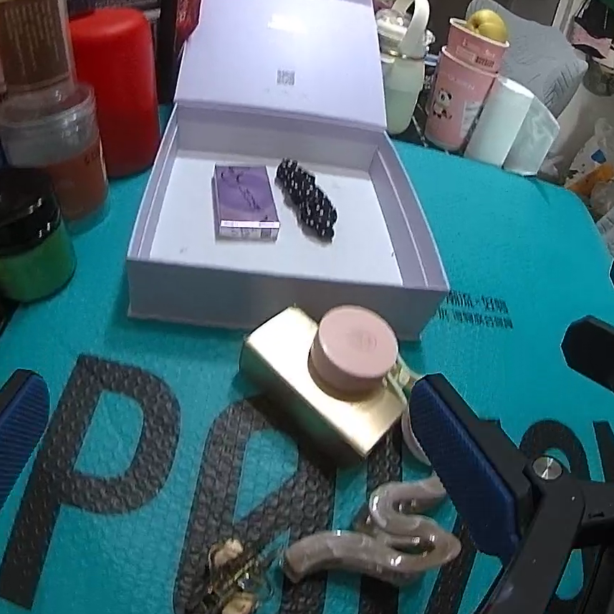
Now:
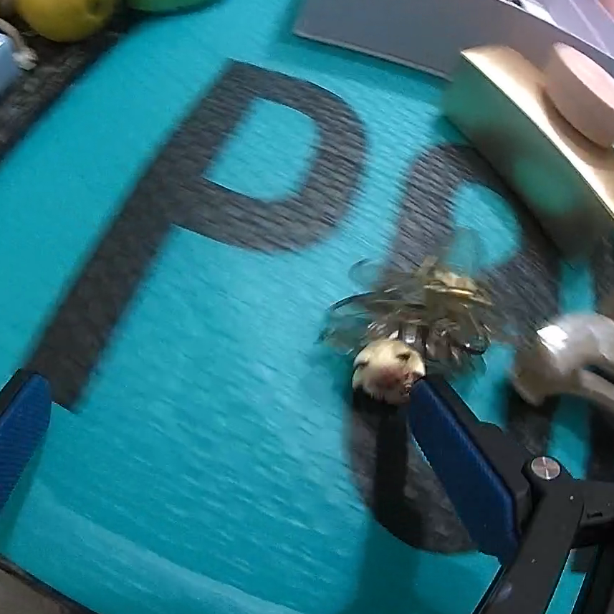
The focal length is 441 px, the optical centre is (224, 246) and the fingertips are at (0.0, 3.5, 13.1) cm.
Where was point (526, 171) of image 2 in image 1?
[302, 415]
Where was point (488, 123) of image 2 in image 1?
[270, 384]
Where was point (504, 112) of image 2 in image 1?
[277, 381]
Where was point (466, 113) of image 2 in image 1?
[255, 374]
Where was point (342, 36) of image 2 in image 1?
[161, 313]
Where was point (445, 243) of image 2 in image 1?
[235, 489]
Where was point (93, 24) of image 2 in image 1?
out of view
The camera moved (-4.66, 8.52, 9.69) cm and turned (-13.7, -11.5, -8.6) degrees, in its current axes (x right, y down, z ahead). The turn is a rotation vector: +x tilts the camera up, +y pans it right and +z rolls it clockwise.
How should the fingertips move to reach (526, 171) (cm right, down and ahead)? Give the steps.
Same point in image 1: (302, 415)
Lens distortion: too large to triangulate
Depth ≈ 15.7 cm
Right of the camera ≈ 13.2 cm
Down from the camera ≈ -3.3 cm
Offset = (right, down, depth) − fingertips = (13.2, -3.3, 15.7) − (0.0, 3.5, 13.1) = (13.2, -6.8, 2.6) cm
Between the fingers? no
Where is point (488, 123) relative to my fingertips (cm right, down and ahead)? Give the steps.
Same point in image 1: (270, 384)
Lens distortion: too large to triangulate
Depth ≈ 16.7 cm
Right of the camera ≈ 11.9 cm
Down from the camera ≈ -5.5 cm
Offset = (right, down, depth) − fingertips = (11.9, -5.5, 16.7) − (0.0, 3.5, 13.1) = (11.9, -9.0, 3.6) cm
Between the fingers? no
